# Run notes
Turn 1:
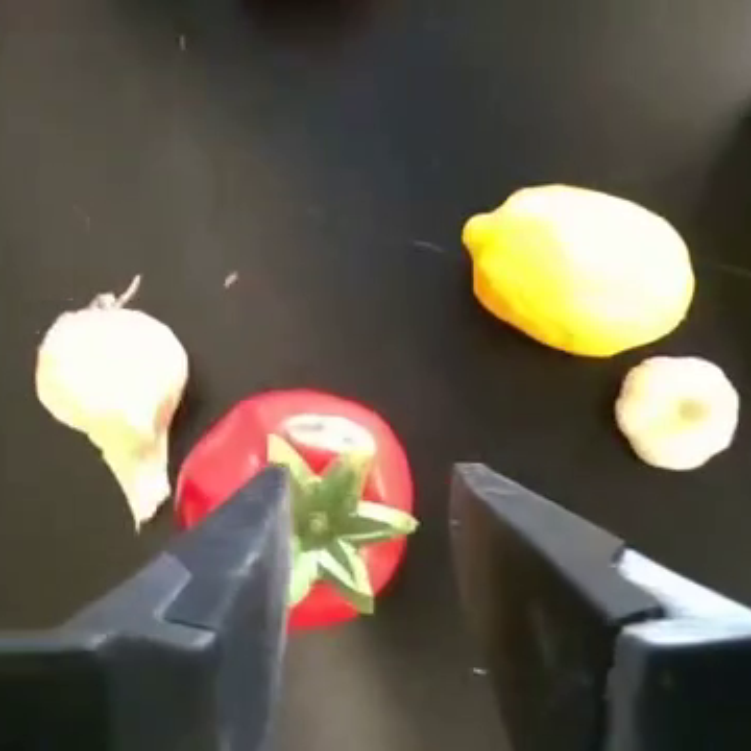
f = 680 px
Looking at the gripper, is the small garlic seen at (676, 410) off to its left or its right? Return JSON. {"answer": "right"}
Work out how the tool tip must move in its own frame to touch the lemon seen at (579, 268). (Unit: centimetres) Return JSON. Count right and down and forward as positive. {"right_cm": 6, "down_cm": -2, "forward_cm": 10}
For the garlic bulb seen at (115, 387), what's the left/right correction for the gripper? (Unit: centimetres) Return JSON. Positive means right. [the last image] {"right_cm": -7}
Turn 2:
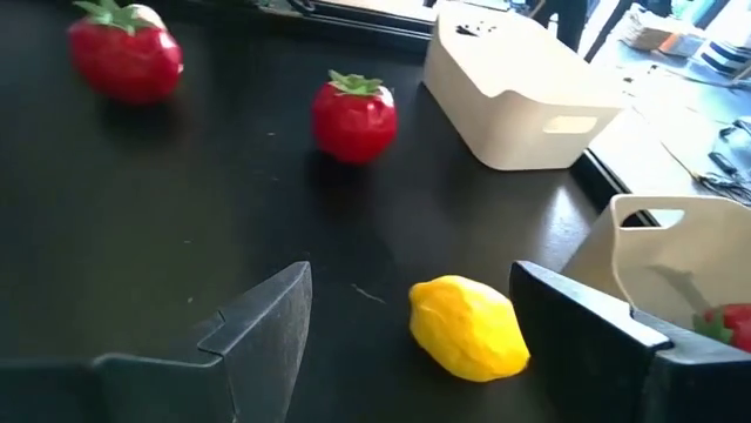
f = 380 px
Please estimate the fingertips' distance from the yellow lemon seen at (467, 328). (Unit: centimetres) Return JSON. {"answer_cm": 10}
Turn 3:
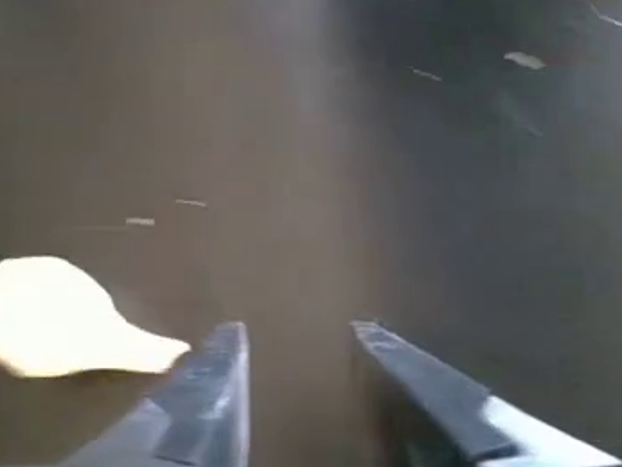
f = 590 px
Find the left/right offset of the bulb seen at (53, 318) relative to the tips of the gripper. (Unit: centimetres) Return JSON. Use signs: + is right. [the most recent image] {"right_cm": -8}
